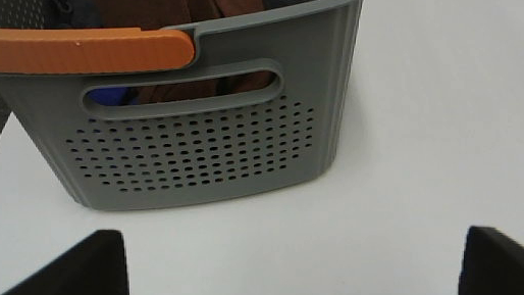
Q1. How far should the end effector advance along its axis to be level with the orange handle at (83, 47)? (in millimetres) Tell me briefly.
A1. To be level with the orange handle at (83, 47), the gripper must still advance 160 millimetres.

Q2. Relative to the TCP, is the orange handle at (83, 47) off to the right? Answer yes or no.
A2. no

